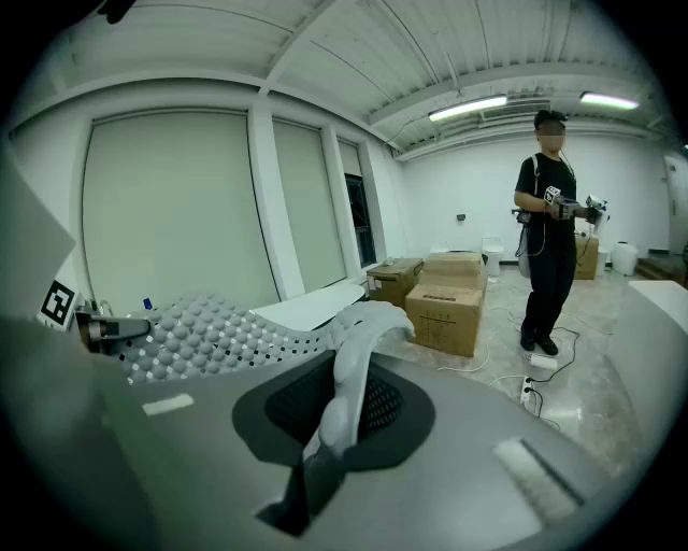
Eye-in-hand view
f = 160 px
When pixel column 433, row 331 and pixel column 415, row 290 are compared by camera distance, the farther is pixel column 415, row 290.
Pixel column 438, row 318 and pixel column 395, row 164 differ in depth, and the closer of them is pixel column 438, row 318.
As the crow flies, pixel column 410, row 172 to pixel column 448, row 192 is 2.7 ft.
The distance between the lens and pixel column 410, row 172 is 9.1 ft.
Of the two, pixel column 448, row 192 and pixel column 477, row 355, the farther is pixel column 448, row 192.
